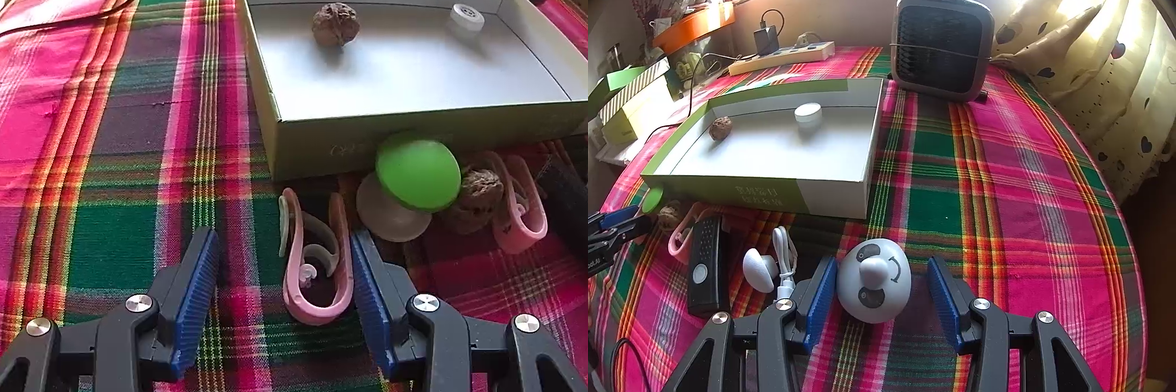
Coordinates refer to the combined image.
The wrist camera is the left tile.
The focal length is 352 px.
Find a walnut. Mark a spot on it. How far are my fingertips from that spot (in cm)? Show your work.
Where the fingertips would meet: pixel (279, 238), depth: about 13.1 cm
Walnut: pixel (335, 23), depth: about 18.8 cm
Ahead = object depth - fingertip depth = 18.8 - 13.1 = 5.7 cm
Right of the fingertips: about 3.1 cm
Down from the fingertips: about -10.4 cm
Distance = sqrt(ahead^2 + right^2 + down^2) = sqrt(5.7^2 + 3.1^2 + (-10.4)^2) = 12.3 cm
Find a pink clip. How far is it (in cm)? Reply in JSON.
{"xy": [316, 266], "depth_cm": 12.2}
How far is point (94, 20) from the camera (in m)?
0.216
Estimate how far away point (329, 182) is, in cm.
14.7
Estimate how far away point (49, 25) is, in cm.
20.9
